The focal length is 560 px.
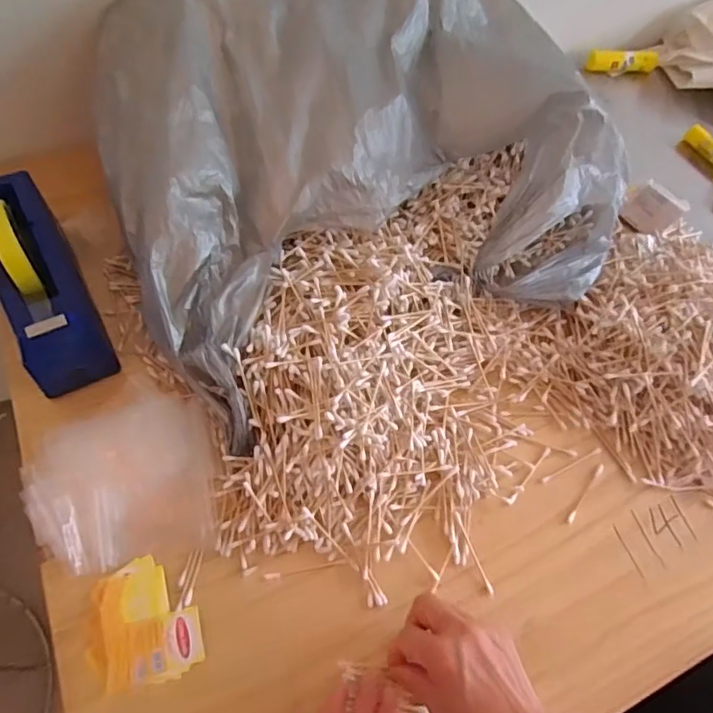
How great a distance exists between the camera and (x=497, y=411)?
551 mm

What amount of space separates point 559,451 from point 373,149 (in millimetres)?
341

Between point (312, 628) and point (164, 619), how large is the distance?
11.7 cm

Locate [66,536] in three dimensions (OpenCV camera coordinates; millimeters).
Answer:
(-234, 145, 452)

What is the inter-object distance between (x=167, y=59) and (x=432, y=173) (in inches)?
10.78

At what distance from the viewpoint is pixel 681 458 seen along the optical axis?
53.0cm

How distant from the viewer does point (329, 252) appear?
0.541 metres

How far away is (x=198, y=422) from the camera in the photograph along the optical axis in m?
0.508

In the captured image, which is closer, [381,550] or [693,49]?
[381,550]

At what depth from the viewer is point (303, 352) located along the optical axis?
496mm

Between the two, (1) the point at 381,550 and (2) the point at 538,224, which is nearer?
(1) the point at 381,550

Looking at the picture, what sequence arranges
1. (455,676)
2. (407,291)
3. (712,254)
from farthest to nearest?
(712,254)
(407,291)
(455,676)

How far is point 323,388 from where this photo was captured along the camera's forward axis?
480 mm

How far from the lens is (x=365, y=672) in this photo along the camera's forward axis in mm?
429

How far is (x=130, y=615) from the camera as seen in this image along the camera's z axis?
436 mm

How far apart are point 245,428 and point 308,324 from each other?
4.20 inches

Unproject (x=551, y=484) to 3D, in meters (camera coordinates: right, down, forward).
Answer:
(0.180, 0.118, 0.522)

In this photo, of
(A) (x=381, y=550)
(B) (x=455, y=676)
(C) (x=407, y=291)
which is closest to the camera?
(B) (x=455, y=676)

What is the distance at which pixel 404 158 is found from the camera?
1.802 feet

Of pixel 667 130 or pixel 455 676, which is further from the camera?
pixel 667 130

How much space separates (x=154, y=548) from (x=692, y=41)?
108.0cm

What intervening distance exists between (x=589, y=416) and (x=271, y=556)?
1.080ft

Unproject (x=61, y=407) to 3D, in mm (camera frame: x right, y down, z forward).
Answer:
(-279, 48, 527)
